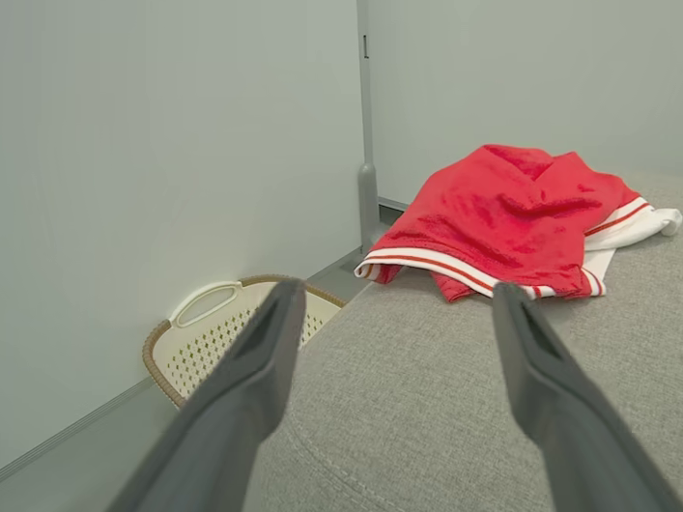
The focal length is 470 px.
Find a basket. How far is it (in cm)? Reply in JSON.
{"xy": [188, 342], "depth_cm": 67.2}
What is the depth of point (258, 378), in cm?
7.7
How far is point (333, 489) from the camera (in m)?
0.245
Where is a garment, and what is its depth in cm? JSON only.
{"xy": [524, 219], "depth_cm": 35.6}
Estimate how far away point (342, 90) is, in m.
0.765
